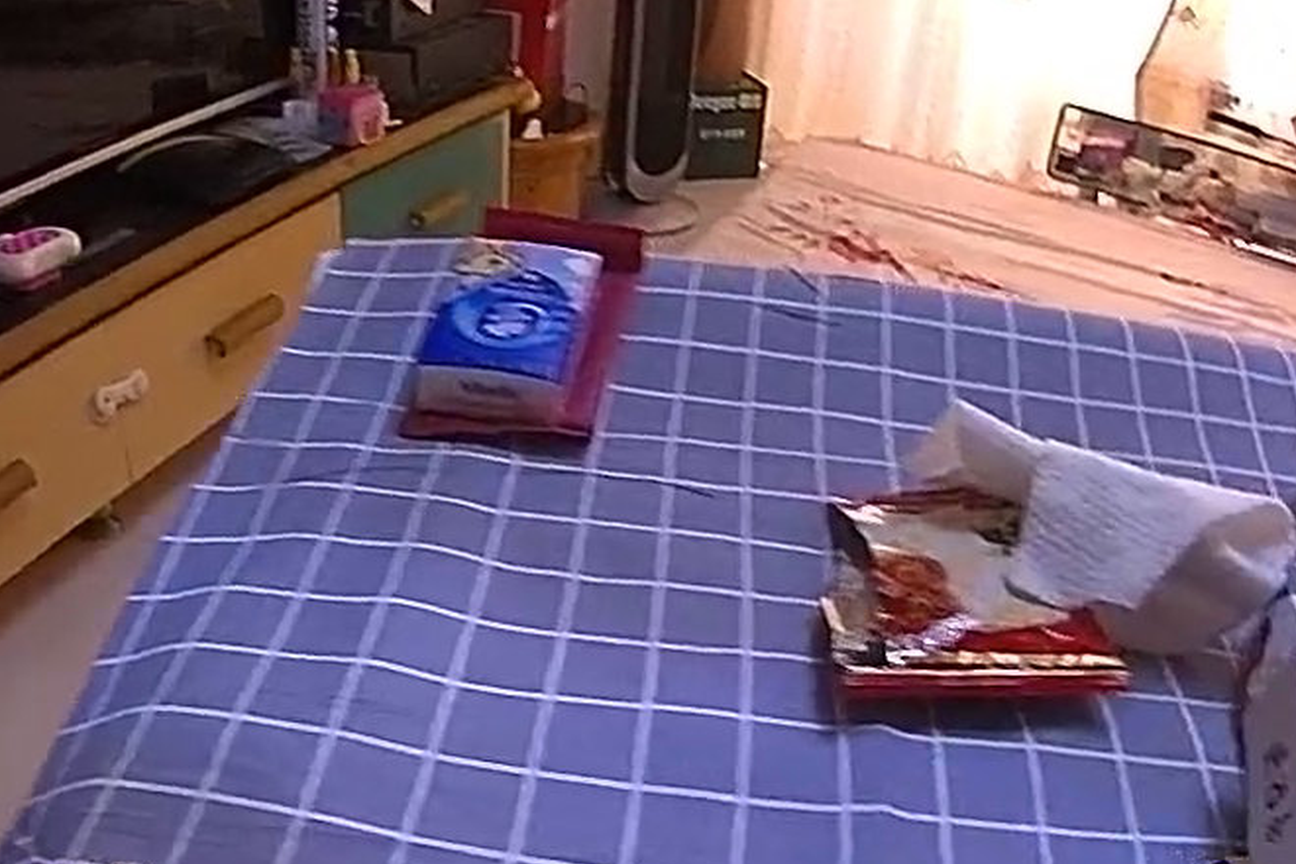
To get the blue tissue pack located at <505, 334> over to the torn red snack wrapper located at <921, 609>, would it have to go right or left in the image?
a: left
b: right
b
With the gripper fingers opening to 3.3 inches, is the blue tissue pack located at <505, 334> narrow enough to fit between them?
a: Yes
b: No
a
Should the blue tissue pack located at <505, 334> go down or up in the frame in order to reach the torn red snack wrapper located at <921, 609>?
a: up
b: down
b
